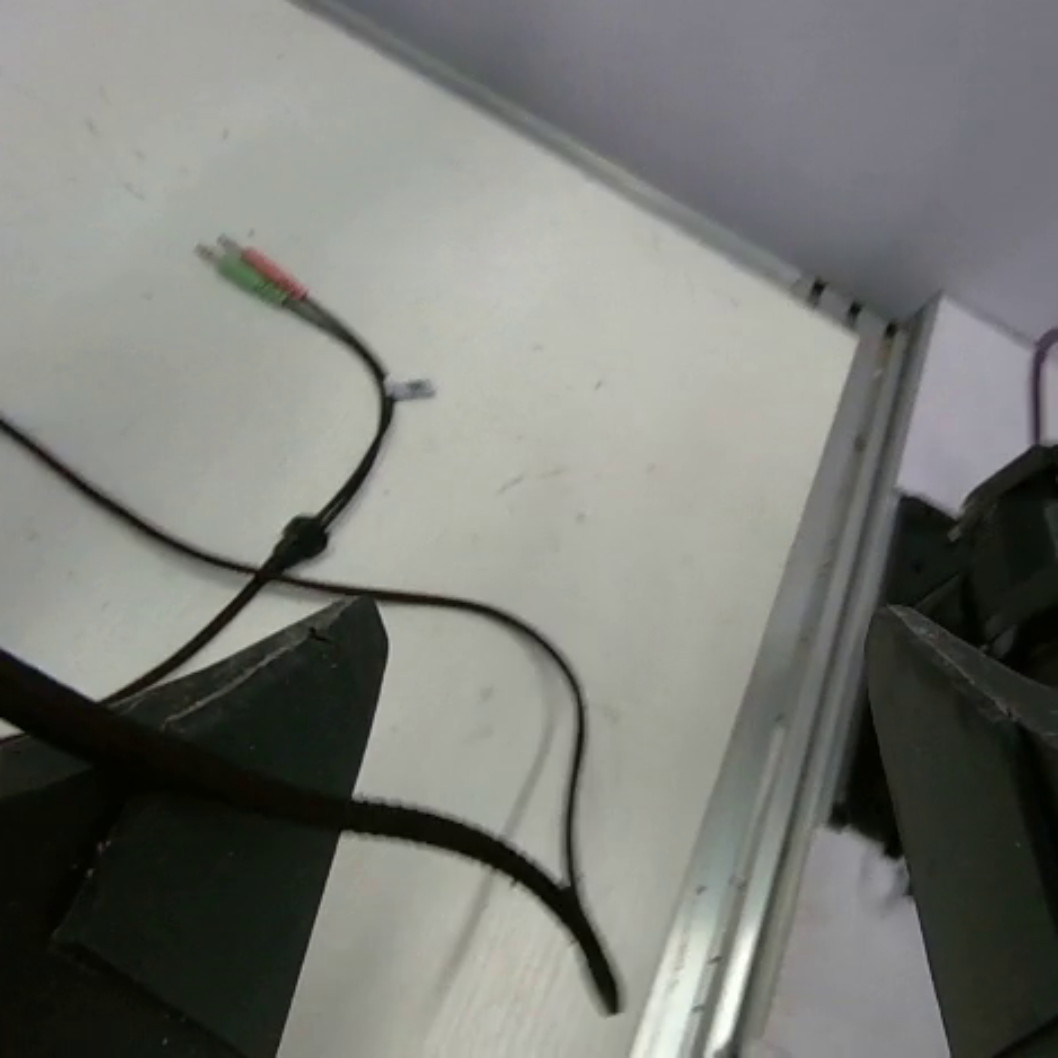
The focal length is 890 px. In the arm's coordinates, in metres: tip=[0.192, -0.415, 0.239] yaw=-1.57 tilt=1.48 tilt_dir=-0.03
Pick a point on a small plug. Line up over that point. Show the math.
Small plug: pixel (258, 265)
Where the gripper would land: (403, 885)
Gap right in the picture ≈ -0.115 m
Gap up in the picture ≈ 0.263 m
Picture right, in the arm's axes = (cos(yaw), sin(yaw)) = (cos(-1.57), sin(-1.57)) = (0.001, -1.000)
Picture up, in the arm's axes = (-sin(yaw), cos(yaw)) = (1.000, 0.001)
Move = gap right × picture right + gap up × picture up = -0.115 × (0.001, -1.000) + 0.263 × (1.000, 0.001) = (0.263, 0.115) m
Target = tip + move = (0.192, -0.415) + (0.263, 0.115) = (0.455, -0.300) m
Distance to move = √(0.263² + 0.115²) = 0.287 m
Lined up to begin with (within 0.02 m)? 0.287 ≥ 0.02, so no
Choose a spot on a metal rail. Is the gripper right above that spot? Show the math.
Metal rail: pixel (817, 653)
Where the gripper would land: (403, 885)
Gap right in the picture ≈ 0.186 m
Gap up in the picture ≈ 0.128 m
Picture right, in the arm's axes = (cos(yaw), sin(yaw)) = (cos(-1.57), sin(-1.57)) = (0.001, -1.000)
Picture up, in the arm's axes = (-sin(yaw), cos(yaw)) = (1.000, 0.001)
Move = gap right × picture right + gap up × picture up = 0.186 × (0.001, -1.000) + 0.128 × (1.000, 0.001) = (0.128, -0.186) m
Target = tip + move = (0.192, -0.415) + (0.128, -0.186) = (0.320, -0.601) m
Distance to move = √(0.128² + (-0.186)²) = 0.226 m
Lined up (within 0.02 m)? 0.226 ≥ 0.02, so no
